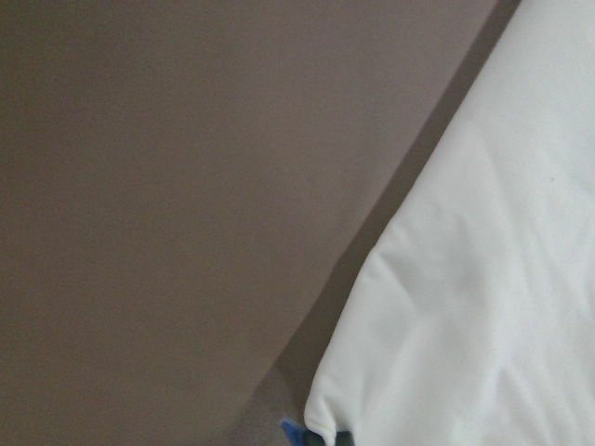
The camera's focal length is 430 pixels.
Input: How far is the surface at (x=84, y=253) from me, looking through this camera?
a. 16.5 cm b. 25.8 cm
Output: a.
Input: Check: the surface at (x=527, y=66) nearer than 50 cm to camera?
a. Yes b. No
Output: a.
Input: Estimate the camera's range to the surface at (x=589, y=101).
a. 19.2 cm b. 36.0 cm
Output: a.
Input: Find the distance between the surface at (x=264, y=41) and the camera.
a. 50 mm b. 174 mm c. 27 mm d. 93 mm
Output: b.
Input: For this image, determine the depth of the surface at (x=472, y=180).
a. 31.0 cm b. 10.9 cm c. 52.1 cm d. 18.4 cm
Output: d.
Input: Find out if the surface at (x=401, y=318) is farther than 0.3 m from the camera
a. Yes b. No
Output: b.
